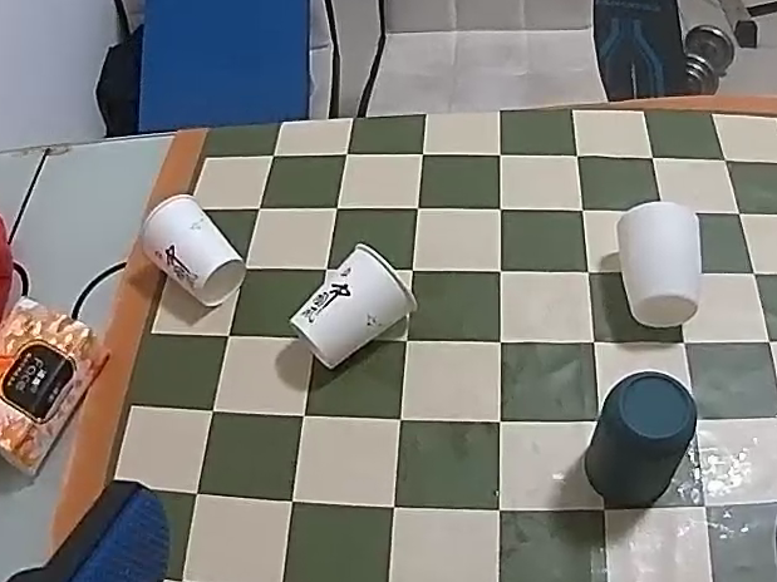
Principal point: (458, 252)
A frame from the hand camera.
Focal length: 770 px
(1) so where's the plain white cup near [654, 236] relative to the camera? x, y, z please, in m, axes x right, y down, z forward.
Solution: 0.154, -0.024, 0.631
